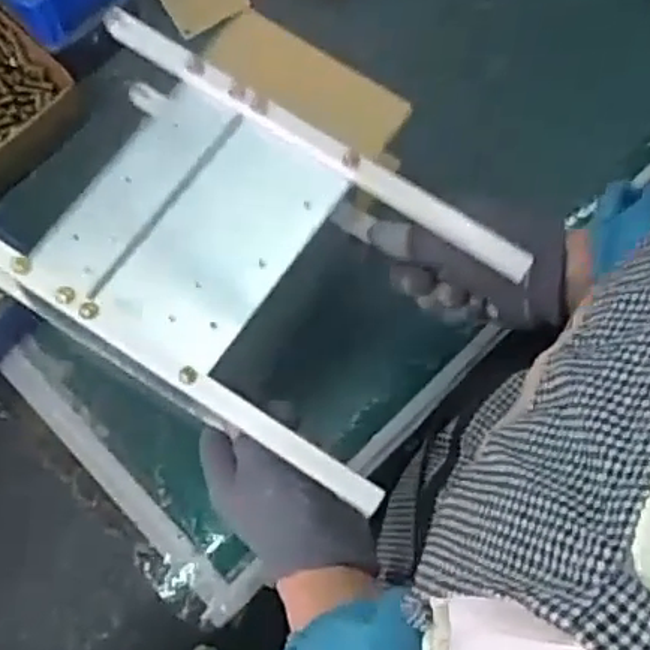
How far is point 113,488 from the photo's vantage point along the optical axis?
1.993 feet

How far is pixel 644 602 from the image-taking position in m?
0.23

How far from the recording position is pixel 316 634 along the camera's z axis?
400 millimetres

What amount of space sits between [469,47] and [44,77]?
1.198ft

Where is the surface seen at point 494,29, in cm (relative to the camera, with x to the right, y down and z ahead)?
(15.1, -26.2, 76.7)

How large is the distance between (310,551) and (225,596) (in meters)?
0.17

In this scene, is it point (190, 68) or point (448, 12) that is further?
point (448, 12)

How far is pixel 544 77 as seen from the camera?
765 millimetres

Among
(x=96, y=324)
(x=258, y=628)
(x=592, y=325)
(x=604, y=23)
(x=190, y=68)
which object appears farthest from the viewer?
(x=604, y=23)

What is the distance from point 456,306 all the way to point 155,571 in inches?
10.98

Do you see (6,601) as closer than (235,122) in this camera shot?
No

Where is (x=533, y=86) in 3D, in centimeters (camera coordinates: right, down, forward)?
(18.7, -21.3, 76.9)

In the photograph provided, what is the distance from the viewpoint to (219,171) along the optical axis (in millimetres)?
500

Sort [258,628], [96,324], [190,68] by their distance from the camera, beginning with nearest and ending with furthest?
1. [96,324]
2. [190,68]
3. [258,628]

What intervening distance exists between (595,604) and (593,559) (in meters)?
0.02

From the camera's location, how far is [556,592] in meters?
0.25

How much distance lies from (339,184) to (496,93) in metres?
0.34

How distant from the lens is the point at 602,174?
0.80 m

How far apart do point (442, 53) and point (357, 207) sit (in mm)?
278

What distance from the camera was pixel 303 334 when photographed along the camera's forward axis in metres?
0.66

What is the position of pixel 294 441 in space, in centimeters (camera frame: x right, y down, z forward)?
(-1.6, 6.0, 43.2)

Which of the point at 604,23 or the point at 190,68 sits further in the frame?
the point at 604,23

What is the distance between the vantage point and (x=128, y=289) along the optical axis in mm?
470
